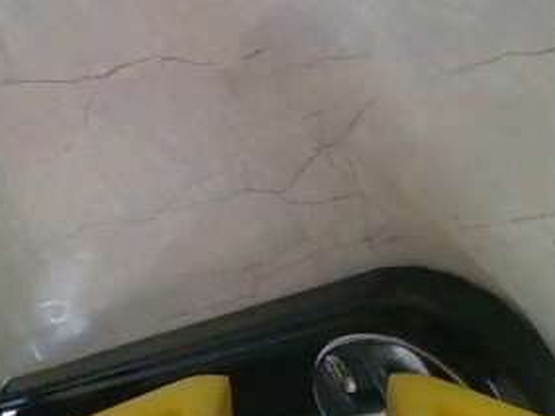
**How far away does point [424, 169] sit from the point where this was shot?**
Maybe 97 millimetres.

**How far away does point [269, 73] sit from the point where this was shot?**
It's 103 millimetres away.

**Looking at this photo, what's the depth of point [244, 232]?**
Its depth is about 123 millimetres.

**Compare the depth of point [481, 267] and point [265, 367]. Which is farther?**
Point [265, 367] is farther.

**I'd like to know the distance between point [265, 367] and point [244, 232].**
I get 22 millimetres.

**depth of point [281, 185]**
Close to 113 millimetres.

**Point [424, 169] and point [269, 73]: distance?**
Best guess: 25 millimetres.

